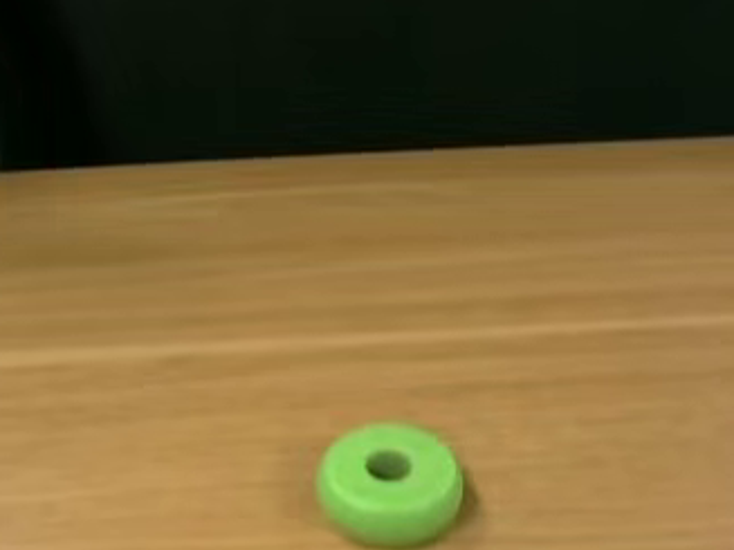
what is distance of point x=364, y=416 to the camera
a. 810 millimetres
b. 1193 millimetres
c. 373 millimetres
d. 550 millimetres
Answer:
c
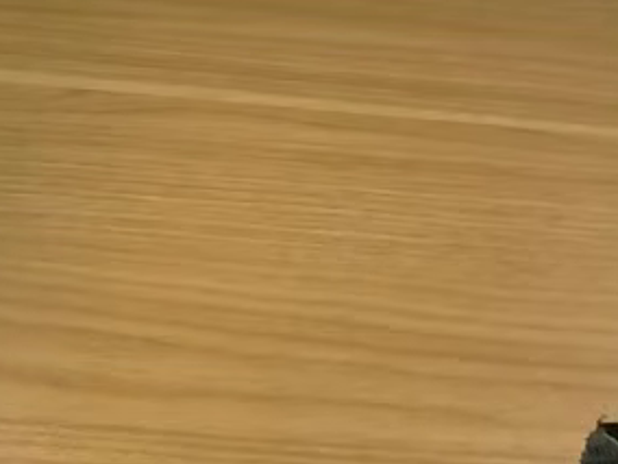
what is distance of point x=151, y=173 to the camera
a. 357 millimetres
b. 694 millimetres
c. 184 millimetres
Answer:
a
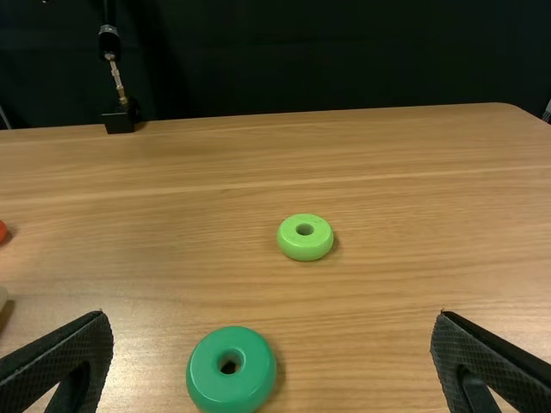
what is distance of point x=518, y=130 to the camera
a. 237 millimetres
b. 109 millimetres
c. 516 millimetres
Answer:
c
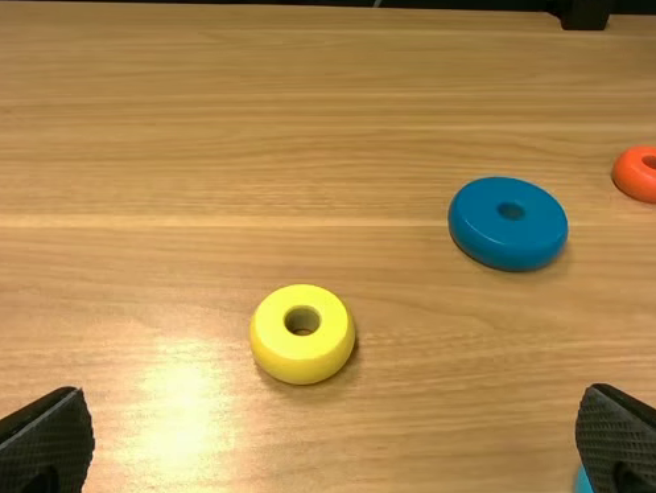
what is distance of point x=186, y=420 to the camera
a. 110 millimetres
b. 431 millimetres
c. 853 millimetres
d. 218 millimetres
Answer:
d
